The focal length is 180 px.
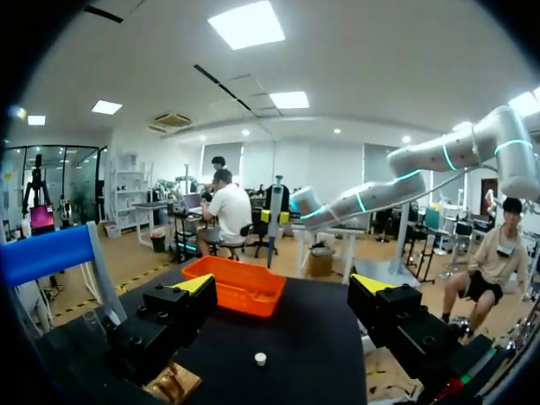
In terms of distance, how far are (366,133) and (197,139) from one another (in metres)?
4.870

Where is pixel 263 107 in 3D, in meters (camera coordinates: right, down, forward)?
(-0.154, -1.849, 3.231)

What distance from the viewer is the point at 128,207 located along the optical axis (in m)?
3.475

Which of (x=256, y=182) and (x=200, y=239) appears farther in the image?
(x=256, y=182)

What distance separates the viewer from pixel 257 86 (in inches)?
95.02

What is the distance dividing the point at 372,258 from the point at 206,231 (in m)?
2.653

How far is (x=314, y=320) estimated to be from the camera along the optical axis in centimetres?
40.1

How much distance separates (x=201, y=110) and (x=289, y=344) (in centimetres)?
391.2

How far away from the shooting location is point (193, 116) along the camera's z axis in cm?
348.9

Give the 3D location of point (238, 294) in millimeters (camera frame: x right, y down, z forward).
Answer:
(-84, 233, 419)

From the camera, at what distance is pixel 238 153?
226.11 inches

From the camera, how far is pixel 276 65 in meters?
1.829

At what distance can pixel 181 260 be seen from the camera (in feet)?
7.182

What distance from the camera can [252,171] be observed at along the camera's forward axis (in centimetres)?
560.7

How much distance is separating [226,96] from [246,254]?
2.699 meters

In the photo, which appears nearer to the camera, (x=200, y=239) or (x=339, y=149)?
(x=200, y=239)

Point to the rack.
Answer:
(173, 388)

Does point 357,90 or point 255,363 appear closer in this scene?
point 255,363
